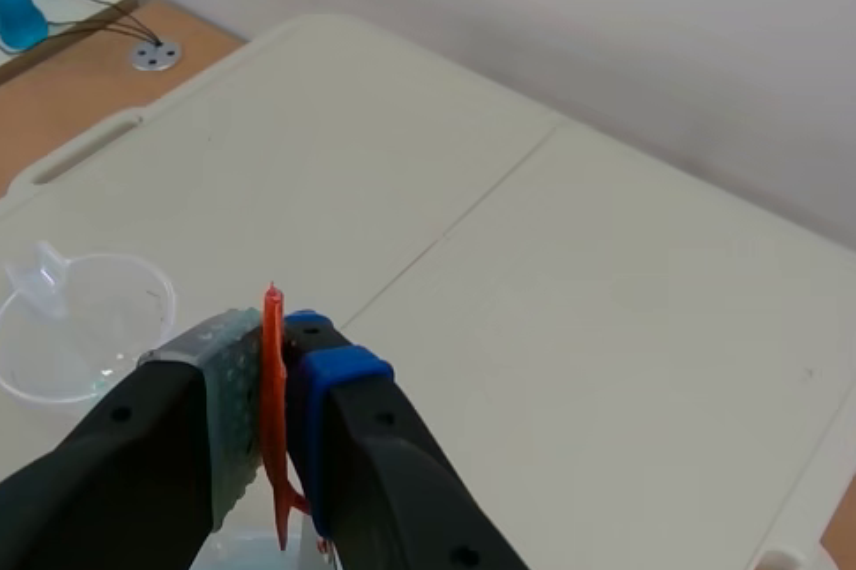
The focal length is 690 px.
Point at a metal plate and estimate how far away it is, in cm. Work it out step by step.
Position in the image: (150, 59)
Endpoints: (133, 54), (180, 54)
Size in pixels = 180 − 133 = 47 px
Actual size ≈ 6.9 cm
Depth = focal length × actual size ÷ size in pixels = 690 × 6.9 ÷ 47 = 101.3 cm
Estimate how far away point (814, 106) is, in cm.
53.4
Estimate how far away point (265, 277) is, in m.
0.46
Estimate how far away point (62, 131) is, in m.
0.90
